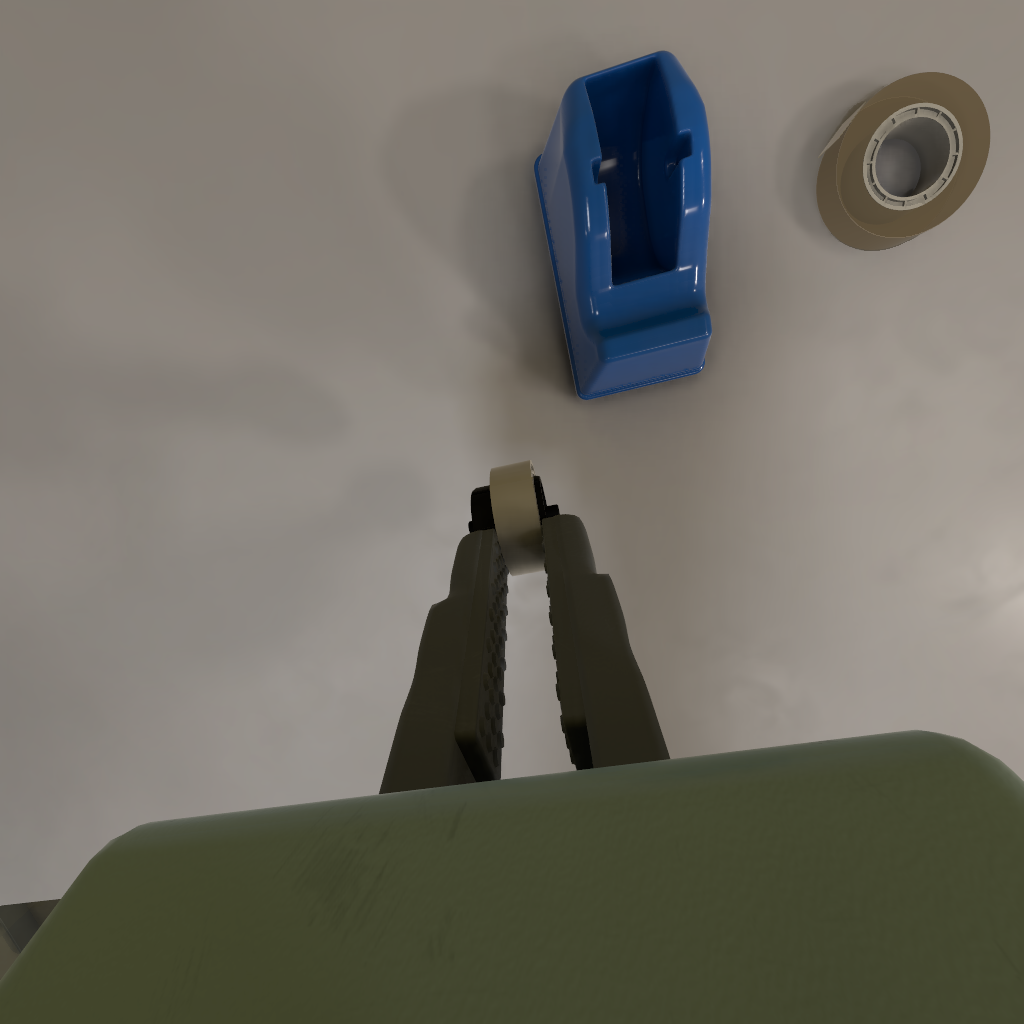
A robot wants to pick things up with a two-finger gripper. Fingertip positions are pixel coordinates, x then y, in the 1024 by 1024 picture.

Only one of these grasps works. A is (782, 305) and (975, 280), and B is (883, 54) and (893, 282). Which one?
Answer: B

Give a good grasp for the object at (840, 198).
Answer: [[846, 81], [930, 260]]

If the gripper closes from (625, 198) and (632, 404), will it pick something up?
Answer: No

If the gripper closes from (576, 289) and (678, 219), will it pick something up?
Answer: No

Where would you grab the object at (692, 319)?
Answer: [[536, 282], [719, 228]]

